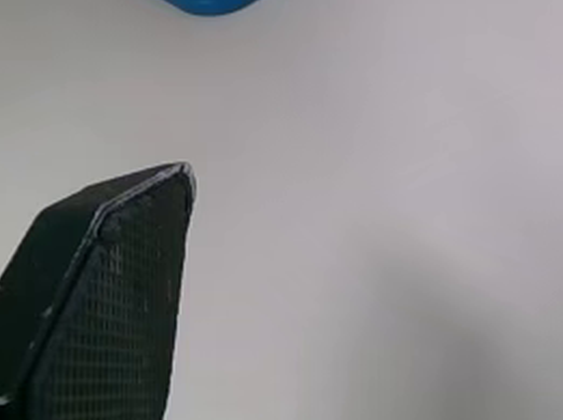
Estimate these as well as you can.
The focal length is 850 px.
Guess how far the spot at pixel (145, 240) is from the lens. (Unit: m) ~0.089 meters
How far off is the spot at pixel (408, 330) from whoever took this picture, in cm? ~18.3 centimeters
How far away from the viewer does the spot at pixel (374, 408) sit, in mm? ~172 millimeters
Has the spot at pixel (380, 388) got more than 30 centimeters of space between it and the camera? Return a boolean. false
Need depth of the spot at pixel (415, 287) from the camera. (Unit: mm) ~190 millimeters
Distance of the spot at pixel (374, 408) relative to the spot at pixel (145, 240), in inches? ~3.8 inches
